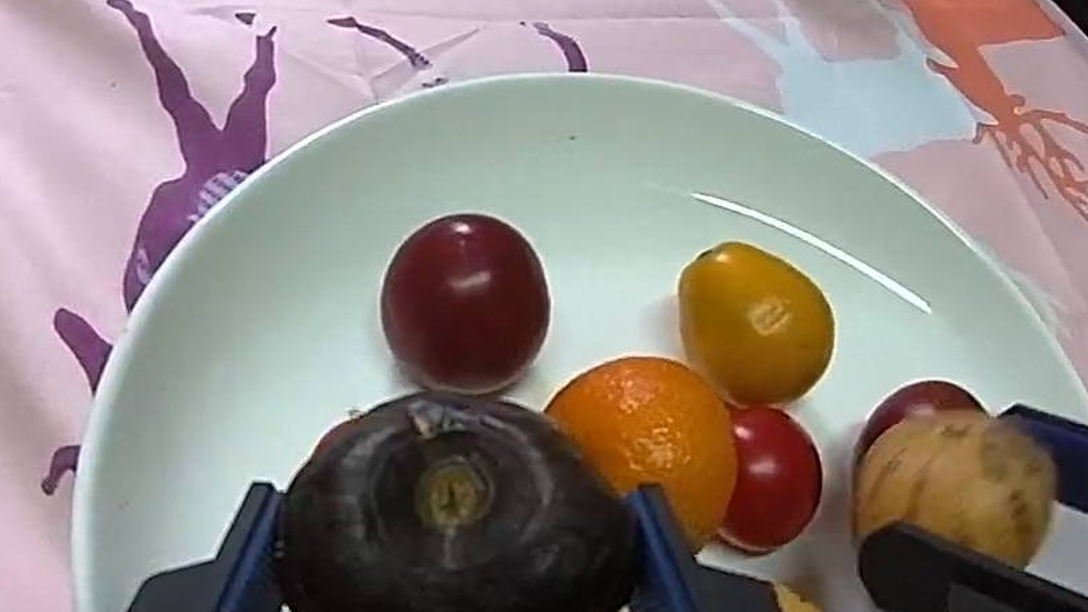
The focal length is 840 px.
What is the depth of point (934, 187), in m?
0.282
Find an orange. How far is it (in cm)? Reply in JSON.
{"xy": [644, 445], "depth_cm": 15.4}
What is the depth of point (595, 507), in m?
0.110
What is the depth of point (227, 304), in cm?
18.6
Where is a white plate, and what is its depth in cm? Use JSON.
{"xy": [589, 158], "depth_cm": 23.9}
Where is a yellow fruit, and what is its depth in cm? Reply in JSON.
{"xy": [756, 322], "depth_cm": 18.8}
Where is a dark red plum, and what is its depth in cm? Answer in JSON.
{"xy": [466, 301], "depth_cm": 18.2}
